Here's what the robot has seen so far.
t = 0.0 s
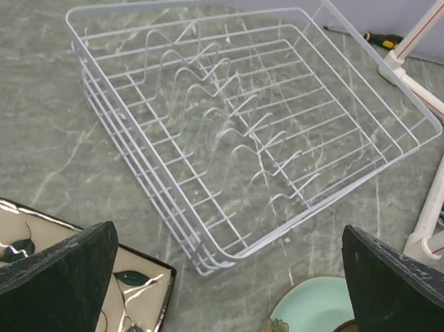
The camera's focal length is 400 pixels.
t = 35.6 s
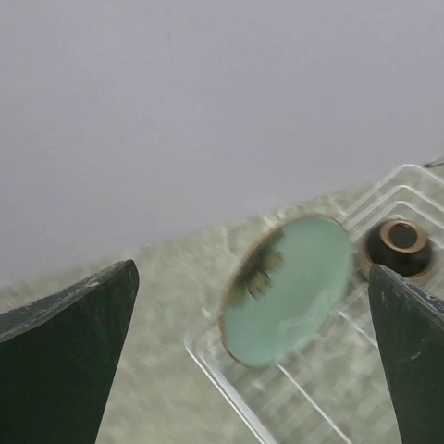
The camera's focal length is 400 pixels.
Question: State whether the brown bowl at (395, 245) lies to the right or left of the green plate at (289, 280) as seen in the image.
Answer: right

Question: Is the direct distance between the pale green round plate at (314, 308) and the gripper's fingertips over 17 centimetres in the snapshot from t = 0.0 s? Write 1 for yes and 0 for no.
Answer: 1

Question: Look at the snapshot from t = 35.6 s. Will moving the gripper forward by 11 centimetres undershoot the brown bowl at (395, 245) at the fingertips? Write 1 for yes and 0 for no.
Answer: 1

